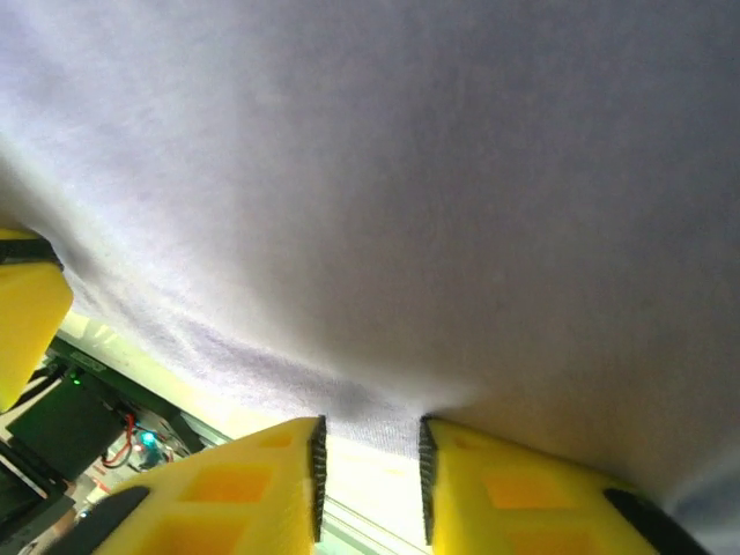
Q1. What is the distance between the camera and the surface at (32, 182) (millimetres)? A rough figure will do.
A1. 127 mm.

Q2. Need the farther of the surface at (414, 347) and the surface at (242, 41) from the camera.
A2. The surface at (414, 347).

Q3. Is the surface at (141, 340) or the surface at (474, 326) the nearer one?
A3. The surface at (474, 326).

